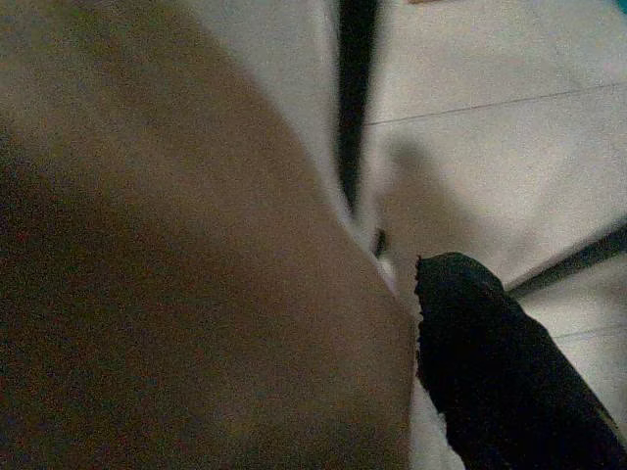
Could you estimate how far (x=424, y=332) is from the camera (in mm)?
84

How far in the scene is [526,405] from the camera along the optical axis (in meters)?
0.065
